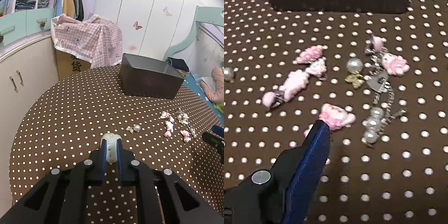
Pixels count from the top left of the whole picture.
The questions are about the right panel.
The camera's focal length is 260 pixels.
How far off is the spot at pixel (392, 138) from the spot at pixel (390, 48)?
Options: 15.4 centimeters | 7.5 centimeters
7.5 centimeters
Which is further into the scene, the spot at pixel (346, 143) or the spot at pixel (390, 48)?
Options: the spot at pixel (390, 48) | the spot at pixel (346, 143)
the spot at pixel (390, 48)
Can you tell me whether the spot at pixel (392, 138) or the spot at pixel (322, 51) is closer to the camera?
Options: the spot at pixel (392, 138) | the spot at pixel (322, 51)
the spot at pixel (392, 138)
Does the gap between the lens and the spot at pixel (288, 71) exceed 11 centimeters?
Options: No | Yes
Yes
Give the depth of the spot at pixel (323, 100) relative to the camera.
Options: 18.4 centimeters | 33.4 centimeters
18.4 centimeters
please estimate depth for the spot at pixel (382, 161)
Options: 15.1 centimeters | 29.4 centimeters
15.1 centimeters
